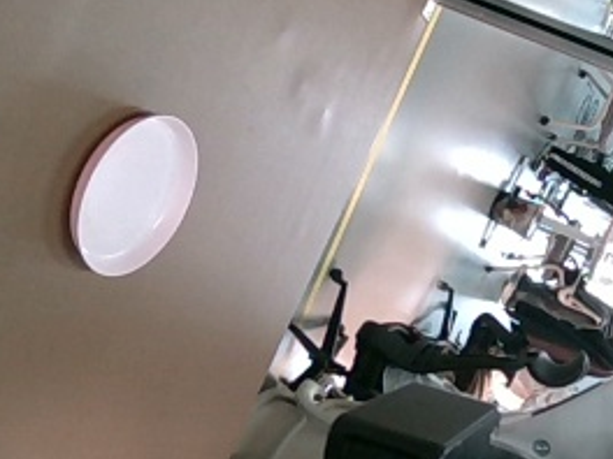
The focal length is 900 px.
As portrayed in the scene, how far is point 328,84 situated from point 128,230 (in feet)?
1.381

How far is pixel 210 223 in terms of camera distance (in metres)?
1.164

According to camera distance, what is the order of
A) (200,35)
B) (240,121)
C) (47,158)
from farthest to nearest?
1. (240,121)
2. (200,35)
3. (47,158)

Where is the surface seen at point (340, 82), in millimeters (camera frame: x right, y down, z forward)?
(51, -211, 1320)

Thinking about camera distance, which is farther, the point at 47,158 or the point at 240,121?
the point at 240,121

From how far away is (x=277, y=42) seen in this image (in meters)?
1.128

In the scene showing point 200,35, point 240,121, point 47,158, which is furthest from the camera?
point 240,121

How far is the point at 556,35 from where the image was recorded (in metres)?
1.359

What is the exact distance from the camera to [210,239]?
1.181m

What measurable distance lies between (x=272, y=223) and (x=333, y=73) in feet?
0.755

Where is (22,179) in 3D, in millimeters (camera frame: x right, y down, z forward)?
(-252, -43, 846)

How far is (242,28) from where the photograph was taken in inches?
41.38

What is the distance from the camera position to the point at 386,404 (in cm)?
30.3

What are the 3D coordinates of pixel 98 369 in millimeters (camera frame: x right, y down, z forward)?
(-242, 166, 1083)

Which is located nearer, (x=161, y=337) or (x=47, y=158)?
(x=47, y=158)

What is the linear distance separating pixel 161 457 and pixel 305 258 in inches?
15.18

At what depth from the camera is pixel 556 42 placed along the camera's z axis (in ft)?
4.471

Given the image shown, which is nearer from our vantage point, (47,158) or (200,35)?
(47,158)

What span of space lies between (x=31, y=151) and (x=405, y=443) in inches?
25.42

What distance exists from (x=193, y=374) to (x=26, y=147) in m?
0.549

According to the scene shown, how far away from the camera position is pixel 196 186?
1103 millimetres

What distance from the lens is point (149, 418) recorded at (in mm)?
1242

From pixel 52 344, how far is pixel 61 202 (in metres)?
0.168
